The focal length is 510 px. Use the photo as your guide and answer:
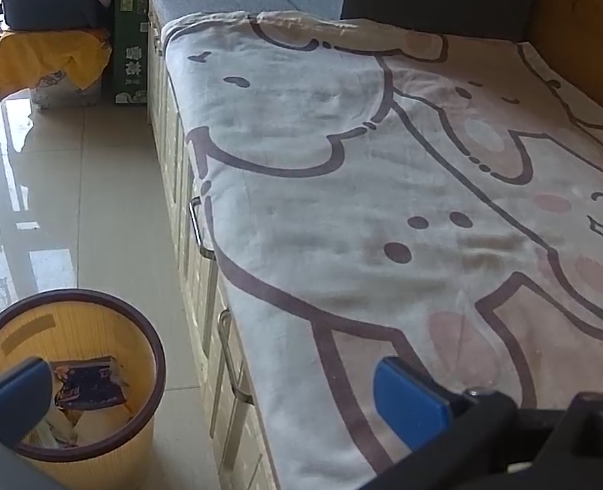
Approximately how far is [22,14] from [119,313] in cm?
107.4

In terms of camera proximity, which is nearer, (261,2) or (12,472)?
(12,472)

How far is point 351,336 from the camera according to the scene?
28.9 cm

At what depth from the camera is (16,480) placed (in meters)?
0.057

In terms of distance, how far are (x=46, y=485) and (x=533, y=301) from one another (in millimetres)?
351

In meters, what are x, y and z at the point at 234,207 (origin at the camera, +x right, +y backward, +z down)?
(-0.047, -0.358, -0.027)

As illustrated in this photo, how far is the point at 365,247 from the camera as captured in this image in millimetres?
349

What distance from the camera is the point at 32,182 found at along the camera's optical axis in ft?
3.854

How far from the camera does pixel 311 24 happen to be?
2.070 ft

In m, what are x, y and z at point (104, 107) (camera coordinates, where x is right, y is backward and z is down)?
(-0.616, -1.503, -0.442)

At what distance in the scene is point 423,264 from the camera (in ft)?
1.143

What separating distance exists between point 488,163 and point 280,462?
1.193ft

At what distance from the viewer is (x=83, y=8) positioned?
123.7 cm

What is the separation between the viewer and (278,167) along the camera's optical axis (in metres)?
0.400

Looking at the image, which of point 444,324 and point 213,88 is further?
point 213,88

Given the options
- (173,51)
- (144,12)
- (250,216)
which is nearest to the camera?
(250,216)

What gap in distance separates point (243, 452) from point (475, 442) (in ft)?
1.540

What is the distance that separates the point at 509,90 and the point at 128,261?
80.4cm

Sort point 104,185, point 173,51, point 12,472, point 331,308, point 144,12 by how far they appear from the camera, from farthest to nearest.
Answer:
point 144,12, point 104,185, point 173,51, point 331,308, point 12,472

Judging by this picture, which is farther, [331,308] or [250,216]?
[250,216]

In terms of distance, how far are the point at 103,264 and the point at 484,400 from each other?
3.376 ft

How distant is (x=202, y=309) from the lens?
688 mm

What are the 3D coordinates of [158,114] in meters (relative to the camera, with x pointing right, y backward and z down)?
(-0.344, -1.188, -0.321)
